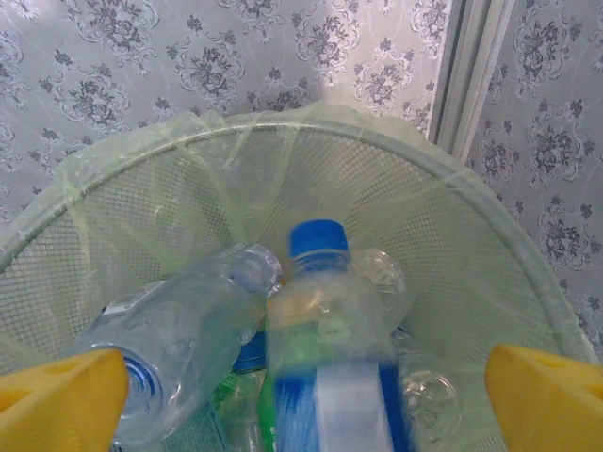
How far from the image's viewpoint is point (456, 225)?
6.83 inches

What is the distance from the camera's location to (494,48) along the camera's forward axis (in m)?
0.35

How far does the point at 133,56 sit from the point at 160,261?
19.5 cm

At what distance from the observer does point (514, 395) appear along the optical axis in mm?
82

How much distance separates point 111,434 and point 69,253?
0.15 m

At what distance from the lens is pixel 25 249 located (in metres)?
0.19

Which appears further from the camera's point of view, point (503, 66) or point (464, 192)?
point (503, 66)

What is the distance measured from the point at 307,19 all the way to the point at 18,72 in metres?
0.26

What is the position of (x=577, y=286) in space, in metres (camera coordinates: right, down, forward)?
(0.249, 0.055, 0.330)

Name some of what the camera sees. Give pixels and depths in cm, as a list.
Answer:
- bin (444, 235): 18.6 cm

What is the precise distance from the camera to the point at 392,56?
0.38 meters

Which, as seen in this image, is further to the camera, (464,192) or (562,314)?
(464,192)

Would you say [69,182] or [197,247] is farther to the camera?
[197,247]

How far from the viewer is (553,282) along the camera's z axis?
0.14 meters

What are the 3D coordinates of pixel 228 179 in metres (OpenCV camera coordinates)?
(-0.047, -0.030, 0.232)

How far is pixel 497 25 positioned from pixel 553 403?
37.0cm

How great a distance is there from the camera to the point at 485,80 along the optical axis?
38.2 centimetres

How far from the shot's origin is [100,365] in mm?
83
